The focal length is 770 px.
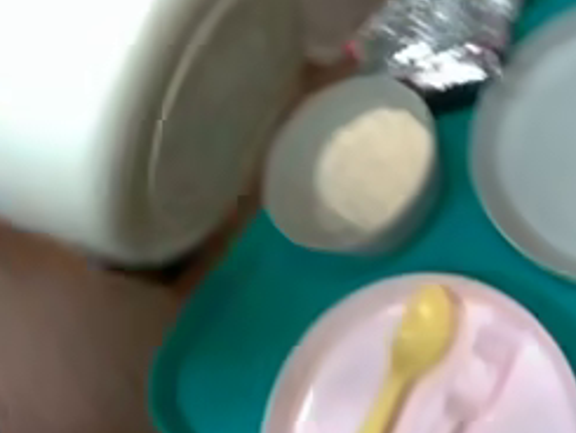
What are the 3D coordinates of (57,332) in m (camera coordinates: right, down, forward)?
(-0.187, 0.094, 0.631)

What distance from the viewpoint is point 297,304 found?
0.51 metres

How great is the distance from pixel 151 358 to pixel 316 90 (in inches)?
9.23

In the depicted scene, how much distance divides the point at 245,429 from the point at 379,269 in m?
0.13

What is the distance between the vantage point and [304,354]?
1.544ft

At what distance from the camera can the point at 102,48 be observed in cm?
10.6

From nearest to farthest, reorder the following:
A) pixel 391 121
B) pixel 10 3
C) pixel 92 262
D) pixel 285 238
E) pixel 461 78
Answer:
pixel 10 3, pixel 461 78, pixel 391 121, pixel 285 238, pixel 92 262

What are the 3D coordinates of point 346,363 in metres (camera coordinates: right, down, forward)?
(0.036, 0.088, 0.465)

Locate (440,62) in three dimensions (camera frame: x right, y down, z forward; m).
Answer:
(0.096, -0.097, 0.474)

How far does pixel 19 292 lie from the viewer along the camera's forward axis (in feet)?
2.23

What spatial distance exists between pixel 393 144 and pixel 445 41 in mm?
74

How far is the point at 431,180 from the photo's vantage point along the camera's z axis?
1.492 ft

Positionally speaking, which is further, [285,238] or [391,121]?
[285,238]

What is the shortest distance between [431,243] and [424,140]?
0.07 m

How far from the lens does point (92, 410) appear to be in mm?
574

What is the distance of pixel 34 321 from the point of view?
652 mm

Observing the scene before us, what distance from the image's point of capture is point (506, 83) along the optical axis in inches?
18.50

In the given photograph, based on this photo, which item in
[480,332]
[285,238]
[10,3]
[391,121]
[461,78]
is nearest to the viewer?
[10,3]

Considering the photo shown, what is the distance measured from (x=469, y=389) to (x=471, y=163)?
5.22 inches

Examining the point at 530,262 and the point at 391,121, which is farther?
the point at 391,121

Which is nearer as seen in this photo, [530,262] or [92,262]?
[530,262]

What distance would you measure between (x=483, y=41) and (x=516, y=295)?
0.16 meters

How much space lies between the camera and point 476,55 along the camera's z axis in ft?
1.52
